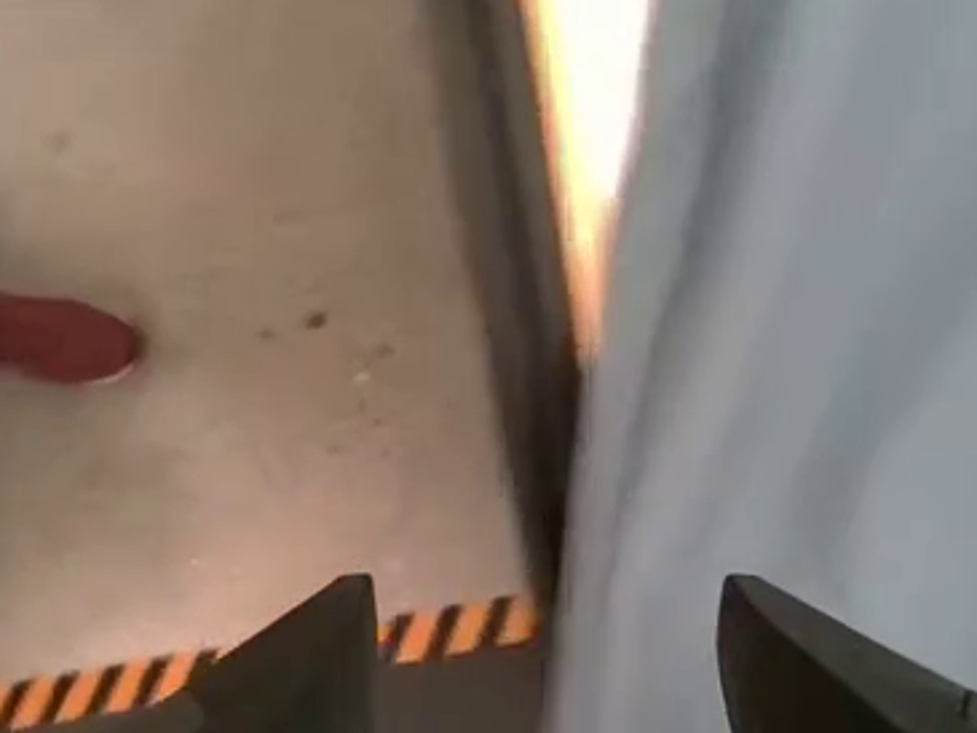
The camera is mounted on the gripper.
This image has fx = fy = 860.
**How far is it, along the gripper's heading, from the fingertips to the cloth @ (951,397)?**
82 mm.

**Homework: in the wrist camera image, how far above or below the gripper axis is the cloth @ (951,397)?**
5 mm up.

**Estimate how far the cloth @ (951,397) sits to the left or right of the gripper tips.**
94 mm right.

